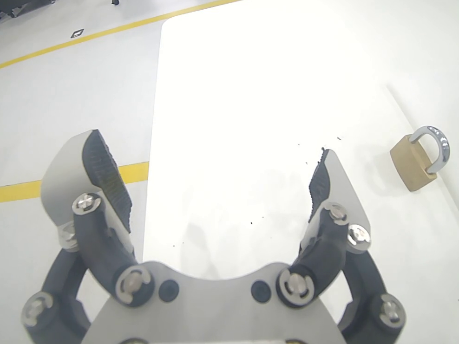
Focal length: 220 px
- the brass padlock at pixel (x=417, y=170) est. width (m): 0.050
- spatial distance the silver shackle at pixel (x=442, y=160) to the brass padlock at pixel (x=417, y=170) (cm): 2.2
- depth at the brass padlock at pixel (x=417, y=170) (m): 0.189
